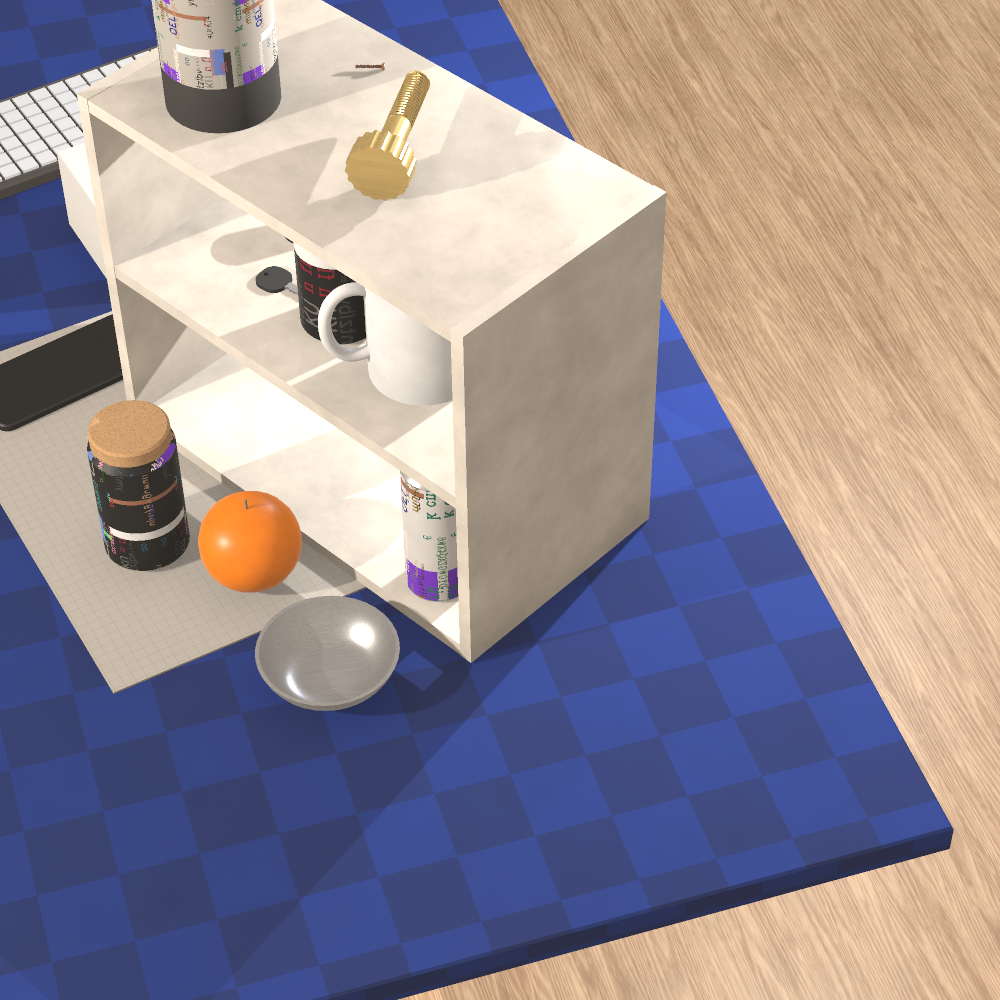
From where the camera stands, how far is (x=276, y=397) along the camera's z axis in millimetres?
2082

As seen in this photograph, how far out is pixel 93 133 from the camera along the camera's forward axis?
6.087 feet

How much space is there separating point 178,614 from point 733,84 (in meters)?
1.859

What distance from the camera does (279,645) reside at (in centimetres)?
188.3

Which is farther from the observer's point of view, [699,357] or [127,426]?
[699,357]

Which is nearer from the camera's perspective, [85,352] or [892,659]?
[85,352]

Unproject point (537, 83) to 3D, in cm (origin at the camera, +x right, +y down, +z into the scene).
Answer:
(3.8, -41.7, 241.7)

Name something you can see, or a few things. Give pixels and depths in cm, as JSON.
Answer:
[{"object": "jar", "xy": [138, 485], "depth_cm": 188.0}, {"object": "bolt", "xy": [388, 148], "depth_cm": 171.4}]

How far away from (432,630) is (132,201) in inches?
16.46

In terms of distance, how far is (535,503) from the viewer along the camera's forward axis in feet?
6.022

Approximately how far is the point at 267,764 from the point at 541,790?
208 mm

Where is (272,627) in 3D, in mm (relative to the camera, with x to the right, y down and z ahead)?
(-177, 99, 1878)

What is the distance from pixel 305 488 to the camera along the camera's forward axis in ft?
6.577

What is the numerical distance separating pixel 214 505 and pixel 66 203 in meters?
0.466

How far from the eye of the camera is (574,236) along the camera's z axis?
1.715 meters

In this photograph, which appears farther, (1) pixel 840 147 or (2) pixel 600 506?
(1) pixel 840 147

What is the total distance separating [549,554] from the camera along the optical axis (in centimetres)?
189.4

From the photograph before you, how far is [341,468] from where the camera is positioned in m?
2.021
